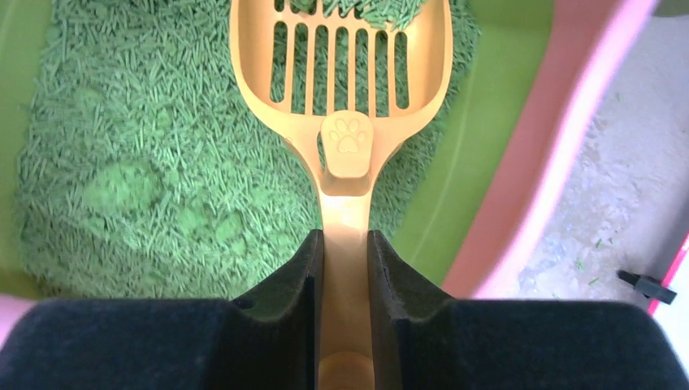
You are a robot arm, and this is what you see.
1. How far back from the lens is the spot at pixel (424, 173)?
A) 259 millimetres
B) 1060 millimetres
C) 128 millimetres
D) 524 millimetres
A
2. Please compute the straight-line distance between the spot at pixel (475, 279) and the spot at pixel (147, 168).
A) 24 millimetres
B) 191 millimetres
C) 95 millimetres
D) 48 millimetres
B
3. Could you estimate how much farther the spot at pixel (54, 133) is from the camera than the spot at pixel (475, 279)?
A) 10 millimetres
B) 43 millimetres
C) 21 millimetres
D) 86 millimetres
B
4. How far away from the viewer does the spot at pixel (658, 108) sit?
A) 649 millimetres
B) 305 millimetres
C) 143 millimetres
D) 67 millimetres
B
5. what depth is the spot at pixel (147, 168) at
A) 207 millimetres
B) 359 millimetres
A
